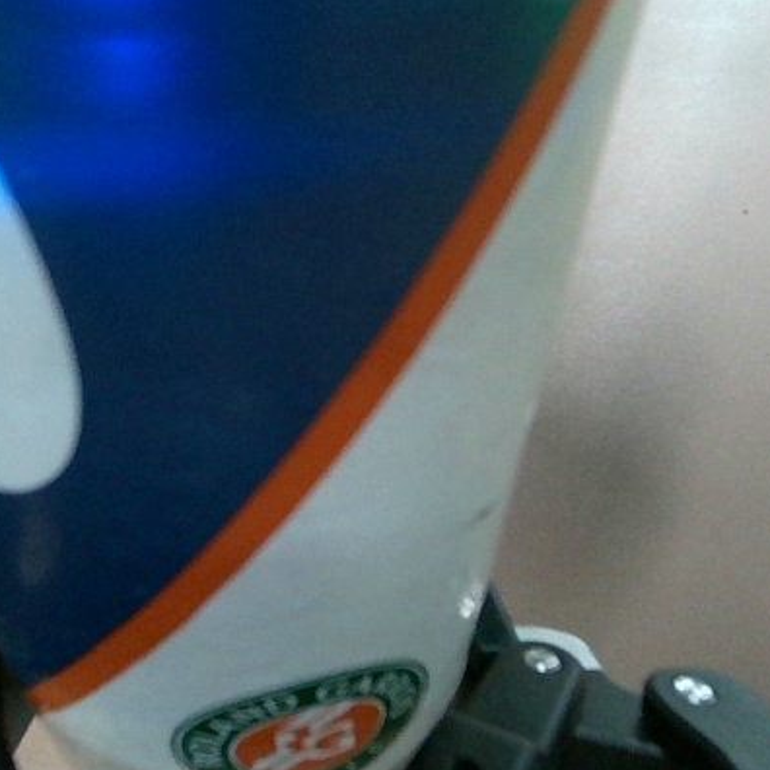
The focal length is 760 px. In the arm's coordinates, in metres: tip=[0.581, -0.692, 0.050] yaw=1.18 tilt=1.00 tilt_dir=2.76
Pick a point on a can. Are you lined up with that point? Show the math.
Can: at (158, 168)
Spot straight below the gripper: (271, 718)
Offset right in the picture ≈ 0.005 m, ignoring height (the point only appears left of the landing spot because of the viewpoint)
Offset up in the picture ≈ -0.054 m, ignoring height (the point only appears above the landing spot because of the viewpoint)
Picture right, in the arm's axes = (cos(yaw), sin(yaw)) = (cos(1.18), sin(1.18)) = (0.381, 0.925)
Picture up, in the arm's axes = (-sin(yaw), cos(yaw)) = (-0.925, 0.381)
Move = offset right × picture right + offset up × picture up = 0.005 × (0.381, 0.925) + (-0.054) × (-0.925, 0.381) = (0.052, -0.016) m
Target = tip + move = (0.581, -0.692) + (0.052, -0.016) = (0.633, -0.708) m
Length of the move = √(0.052² + (-0.016)²) = 0.054 m
Lined up (within 0.02 m)? 0.054 ≥ 0.02, so no
